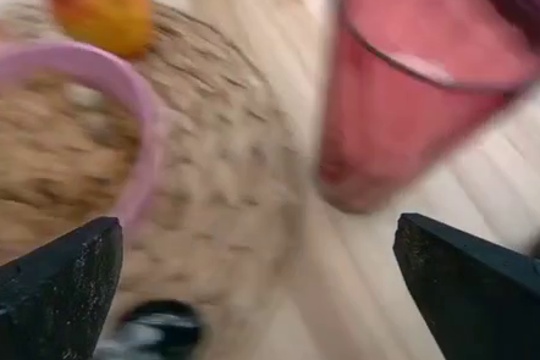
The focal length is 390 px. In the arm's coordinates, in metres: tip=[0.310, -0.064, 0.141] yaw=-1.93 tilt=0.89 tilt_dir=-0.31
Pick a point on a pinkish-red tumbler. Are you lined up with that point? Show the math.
Pinkish-red tumbler: pixel (462, 18)
Where the gripper would land if lowered straight down: (258, 311)
Error right in the image ≈ 0.099 m
Error up in the image ≈ 0.110 m
Image right, in the arm's axes = (cos(yaw), sin(yaw)) = (cos(-1.93), sin(-1.93)) = (-0.352, -0.936)
Image up, in the arm's axes = (-sin(yaw), cos(yaw)) = (0.936, -0.352)
Move = error right * image right + error up * image up = 0.099 * (-0.352, -0.936) + 0.110 * (0.936, -0.352) = (0.068, -0.131) m
Goal = tip + move = (0.310, -0.064) + (0.068, -0.131) = (0.378, -0.195) m
Length of the move = sqrt(0.068^2 + (-0.131)^2) = 0.148 m
Lined up (within 0.02 m)? 0.148 >= 0.02, so no
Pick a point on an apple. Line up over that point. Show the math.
Apple: pixel (100, 1)
Where the gripper would land if lowered straight down: (258, 311)
Error right in the image ≈ -0.099 m
Error up in the image ≈ 0.182 m
Image right, in the arm's axes = (cos(yaw), sin(yaw)) = (cos(-1.93), sin(-1.93)) = (-0.352, -0.936)
Image up, in the arm's axes = (-sin(yaw), cos(yaw)) = (0.936, -0.352)
Move = error right * image right + error up * image up = -0.099 * (-0.352, -0.936) + 0.182 * (0.936, -0.352) = (0.205, 0.029) m
Goal = tip + move = (0.310, -0.064) + (0.205, 0.029) = (0.515, -0.035) m
Length of the move = sqrt(0.205^2 + 0.029^2) = 0.207 m
Lined up before moving (within 0.02 m)? 0.207 >= 0.02, so no
